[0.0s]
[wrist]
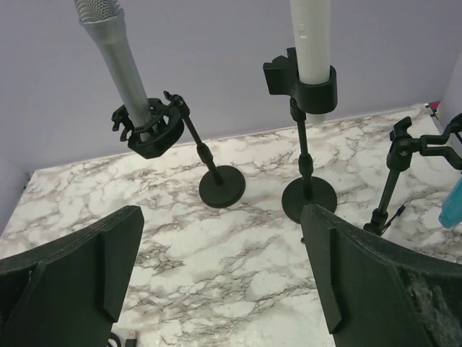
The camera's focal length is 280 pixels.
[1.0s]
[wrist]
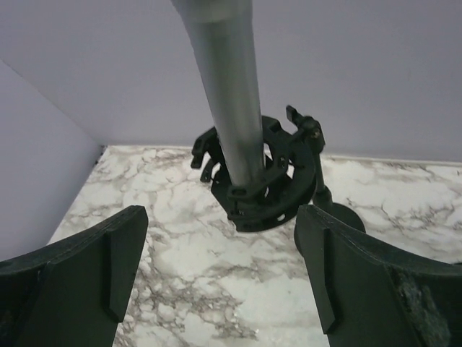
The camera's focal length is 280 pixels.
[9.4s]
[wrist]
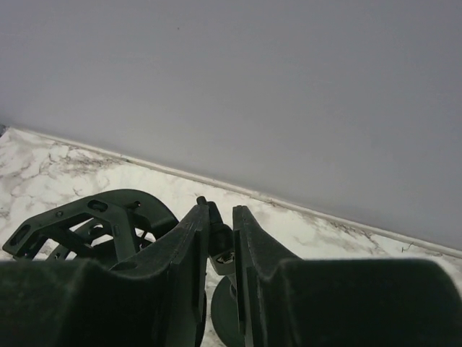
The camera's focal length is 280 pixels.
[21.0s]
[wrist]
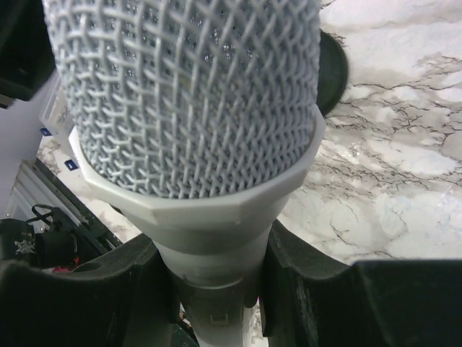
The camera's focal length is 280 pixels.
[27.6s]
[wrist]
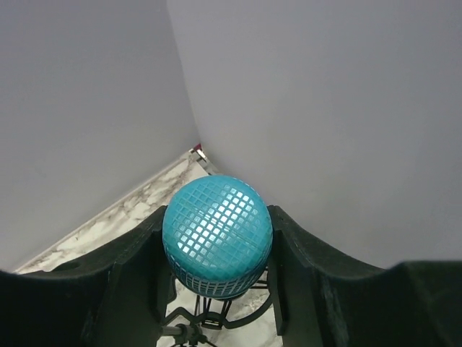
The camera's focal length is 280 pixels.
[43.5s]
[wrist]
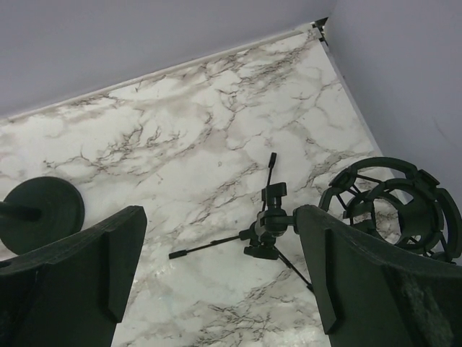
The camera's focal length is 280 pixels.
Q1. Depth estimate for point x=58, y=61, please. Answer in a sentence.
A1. Point x=58, y=61 has a depth from the camera of 37.1 centimeters.

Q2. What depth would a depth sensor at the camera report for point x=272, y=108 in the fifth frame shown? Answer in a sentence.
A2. The distance between the lens and point x=272, y=108 in the fifth frame shown is 36.4 centimeters.

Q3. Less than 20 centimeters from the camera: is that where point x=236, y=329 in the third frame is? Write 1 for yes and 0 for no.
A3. 0

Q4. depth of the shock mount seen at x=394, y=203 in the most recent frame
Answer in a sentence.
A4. The range from the camera to the shock mount seen at x=394, y=203 in the most recent frame is 20.3 centimeters.

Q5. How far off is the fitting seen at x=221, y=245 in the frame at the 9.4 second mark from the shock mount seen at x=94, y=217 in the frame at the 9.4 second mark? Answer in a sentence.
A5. distance from the shock mount seen at x=94, y=217 in the frame at the 9.4 second mark to the fitting seen at x=221, y=245 in the frame at the 9.4 second mark is roughly 6.7 centimeters

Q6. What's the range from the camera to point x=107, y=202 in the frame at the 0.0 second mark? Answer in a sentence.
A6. Point x=107, y=202 in the frame at the 0.0 second mark appears at a camera distance of 73.0 centimeters.

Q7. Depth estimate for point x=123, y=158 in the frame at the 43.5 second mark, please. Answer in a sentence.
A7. The estimated depth of point x=123, y=158 in the frame at the 43.5 second mark from the camera is 40.8 centimeters.

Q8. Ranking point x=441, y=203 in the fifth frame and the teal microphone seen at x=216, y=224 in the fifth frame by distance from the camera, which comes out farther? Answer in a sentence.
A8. Comparing point x=441, y=203 in the fifth frame with the teal microphone seen at x=216, y=224 in the fifth frame, the object at greater depth is point x=441, y=203 in the fifth frame.

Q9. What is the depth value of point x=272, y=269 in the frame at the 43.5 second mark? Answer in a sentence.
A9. Point x=272, y=269 in the frame at the 43.5 second mark lies at roughly 37.3 centimeters from the camera.

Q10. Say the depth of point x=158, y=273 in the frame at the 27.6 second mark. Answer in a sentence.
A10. From the look of it, point x=158, y=273 in the frame at the 27.6 second mark is 10.4 centimeters from the camera.

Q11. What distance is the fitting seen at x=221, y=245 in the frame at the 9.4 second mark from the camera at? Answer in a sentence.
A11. Relative to the camera, the fitting seen at x=221, y=245 in the frame at the 9.4 second mark sits at a depth of 15.5 centimeters.

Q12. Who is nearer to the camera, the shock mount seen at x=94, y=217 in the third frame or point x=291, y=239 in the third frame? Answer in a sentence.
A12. Of the shock mount seen at x=94, y=217 in the third frame and point x=291, y=239 in the third frame, the camera is closer to the shock mount seen at x=94, y=217 in the third frame.

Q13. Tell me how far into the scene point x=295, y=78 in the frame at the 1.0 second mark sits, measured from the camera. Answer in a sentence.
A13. The camera depth at point x=295, y=78 in the frame at the 1.0 second mark is 42.5 centimeters.

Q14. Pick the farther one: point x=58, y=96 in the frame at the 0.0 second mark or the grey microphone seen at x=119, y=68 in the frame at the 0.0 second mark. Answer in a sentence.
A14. For point x=58, y=96 in the frame at the 0.0 second mark versus the grey microphone seen at x=119, y=68 in the frame at the 0.0 second mark, the deeper object is point x=58, y=96 in the frame at the 0.0 second mark.

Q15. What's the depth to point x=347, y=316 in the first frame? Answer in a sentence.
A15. Point x=347, y=316 in the first frame lies at roughly 9.3 centimeters from the camera.

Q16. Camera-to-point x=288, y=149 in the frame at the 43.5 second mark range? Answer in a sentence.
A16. Along the camera's viewing axis, point x=288, y=149 in the frame at the 43.5 second mark is 41.5 centimeters out.

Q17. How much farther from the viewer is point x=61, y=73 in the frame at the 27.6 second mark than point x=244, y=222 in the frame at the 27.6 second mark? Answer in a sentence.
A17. The extra depth of point x=61, y=73 in the frame at the 27.6 second mark over point x=244, y=222 in the frame at the 27.6 second mark is 27.8 centimeters.

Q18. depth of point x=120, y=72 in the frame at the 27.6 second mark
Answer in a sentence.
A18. The camera is separated from point x=120, y=72 in the frame at the 27.6 second mark by 44.0 centimeters.

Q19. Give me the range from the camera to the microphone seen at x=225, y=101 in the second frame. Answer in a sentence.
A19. The microphone seen at x=225, y=101 in the second frame lies at roughly 17.1 centimeters from the camera.

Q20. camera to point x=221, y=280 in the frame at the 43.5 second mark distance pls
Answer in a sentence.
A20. The distance from the camera to point x=221, y=280 in the frame at the 43.5 second mark is 36.9 centimeters.

